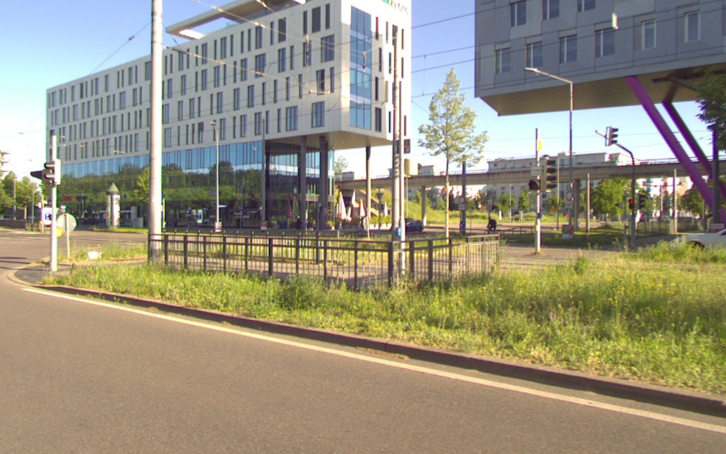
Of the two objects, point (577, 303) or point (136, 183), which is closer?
point (577, 303)

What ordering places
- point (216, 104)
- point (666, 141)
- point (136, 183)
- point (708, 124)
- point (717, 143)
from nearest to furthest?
1. point (708, 124)
2. point (717, 143)
3. point (666, 141)
4. point (136, 183)
5. point (216, 104)

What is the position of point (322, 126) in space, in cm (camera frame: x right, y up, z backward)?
(-446, 1075, -6042)

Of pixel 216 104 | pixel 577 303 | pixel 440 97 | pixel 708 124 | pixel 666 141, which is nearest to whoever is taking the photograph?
pixel 577 303

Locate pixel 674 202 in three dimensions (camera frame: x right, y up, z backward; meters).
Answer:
(29.93, 2.36, -55.93)

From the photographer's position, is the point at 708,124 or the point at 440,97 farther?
the point at 708,124

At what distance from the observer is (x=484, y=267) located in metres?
11.8

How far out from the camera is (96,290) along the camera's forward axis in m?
9.96

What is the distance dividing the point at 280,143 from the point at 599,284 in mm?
61554

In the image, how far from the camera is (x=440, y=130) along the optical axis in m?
23.7

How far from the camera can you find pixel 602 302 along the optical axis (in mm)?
7374

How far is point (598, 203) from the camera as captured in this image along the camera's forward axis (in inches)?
3002

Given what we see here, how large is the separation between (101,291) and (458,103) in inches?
644

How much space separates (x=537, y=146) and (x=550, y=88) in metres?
29.0

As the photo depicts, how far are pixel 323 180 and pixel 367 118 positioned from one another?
28.3ft

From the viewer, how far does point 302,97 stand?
205 ft

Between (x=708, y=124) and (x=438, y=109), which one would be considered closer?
(x=438, y=109)

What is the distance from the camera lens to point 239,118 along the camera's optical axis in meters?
69.2

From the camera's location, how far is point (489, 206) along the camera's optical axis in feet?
152

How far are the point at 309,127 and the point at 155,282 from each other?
53403 millimetres

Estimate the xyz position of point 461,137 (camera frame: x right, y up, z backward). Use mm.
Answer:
(3809, 3402, -21983)

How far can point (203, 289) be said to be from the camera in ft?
29.7

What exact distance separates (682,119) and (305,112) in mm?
36642
